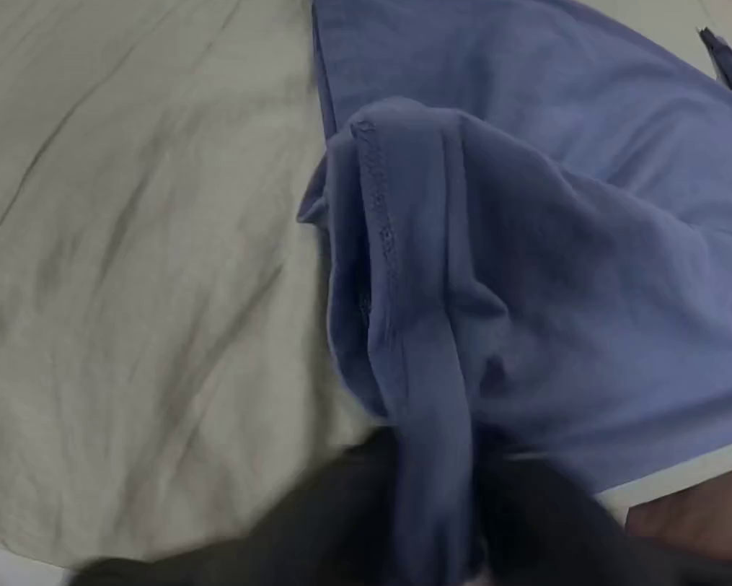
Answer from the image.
Prompt: Any idea how far point (189, 52) is from point (327, 408)?
(A) 38 centimeters
(B) 59 centimeters
(C) 24 centimeters
(D) 15 centimeters
Response: D

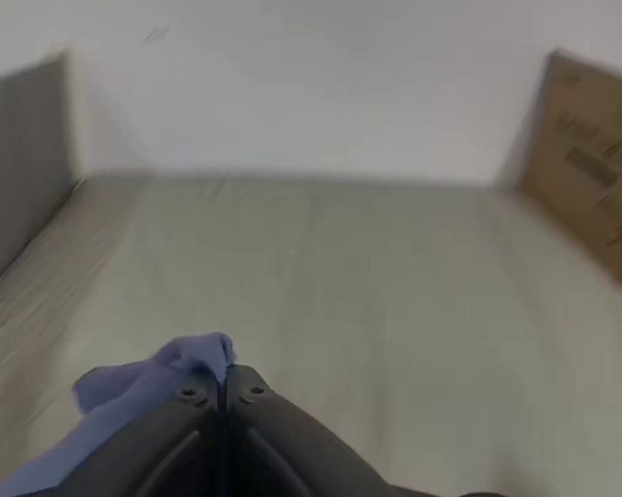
Prompt: Any idea how far point (50, 84) is from point (189, 242)?
(A) 211 centimeters
(B) 55 centimeters
(C) 107 centimeters
(D) 414 centimeters
Response: B

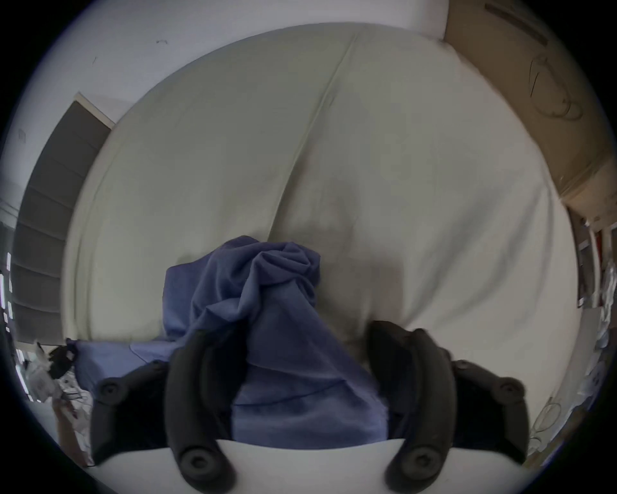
Prompt: Any idea how far point (380, 310) is from point (242, 224)?
(A) 9 centimeters
(B) 6 centimeters
Response: A

